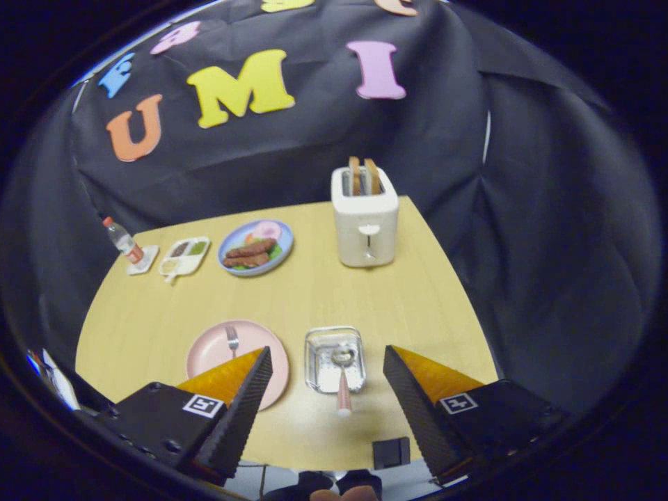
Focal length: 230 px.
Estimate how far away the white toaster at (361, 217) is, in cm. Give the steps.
Physical size ≈ 11.3 cm
Opposite edges: (335, 217), (396, 217)
Size in the image = 396 - 335 = 61 px
Depth = focal length × physical size / size in the image = 230 × 11.3 / 61 = 42.6 cm
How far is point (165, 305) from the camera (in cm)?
43.6
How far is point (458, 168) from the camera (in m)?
0.72
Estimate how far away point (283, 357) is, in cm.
33.3
